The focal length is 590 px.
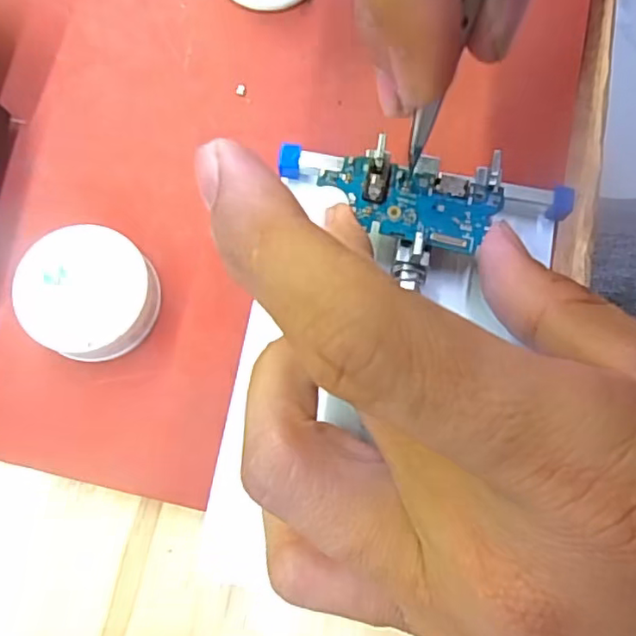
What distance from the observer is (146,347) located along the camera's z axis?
16.4 centimetres

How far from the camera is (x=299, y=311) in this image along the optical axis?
85 mm

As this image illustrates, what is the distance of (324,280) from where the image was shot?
0.08m

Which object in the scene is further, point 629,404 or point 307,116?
point 307,116

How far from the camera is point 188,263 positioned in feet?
0.56

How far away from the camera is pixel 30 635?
152 mm

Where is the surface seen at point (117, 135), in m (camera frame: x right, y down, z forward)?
(-0.060, -0.055, 0.180)

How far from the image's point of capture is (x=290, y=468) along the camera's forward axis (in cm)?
10.6

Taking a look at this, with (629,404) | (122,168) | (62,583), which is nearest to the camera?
(629,404)

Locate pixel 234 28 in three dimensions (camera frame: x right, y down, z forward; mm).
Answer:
(-27, -93, 191)

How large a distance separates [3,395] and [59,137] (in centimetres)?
7.8

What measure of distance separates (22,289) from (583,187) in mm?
166

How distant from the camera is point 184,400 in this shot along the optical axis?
161 millimetres

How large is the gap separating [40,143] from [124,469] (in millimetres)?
101

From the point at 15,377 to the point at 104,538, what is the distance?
0.163 ft

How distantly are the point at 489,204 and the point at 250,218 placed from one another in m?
0.09

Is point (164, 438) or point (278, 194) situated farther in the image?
point (164, 438)

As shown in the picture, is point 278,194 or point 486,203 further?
point 486,203

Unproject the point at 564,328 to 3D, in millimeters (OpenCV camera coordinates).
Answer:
(54, 2, 128)

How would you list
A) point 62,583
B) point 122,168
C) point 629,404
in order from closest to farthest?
point 629,404
point 62,583
point 122,168

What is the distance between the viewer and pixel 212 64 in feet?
0.61

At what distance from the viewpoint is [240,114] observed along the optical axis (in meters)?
0.18

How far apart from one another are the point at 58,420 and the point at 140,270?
4.6cm
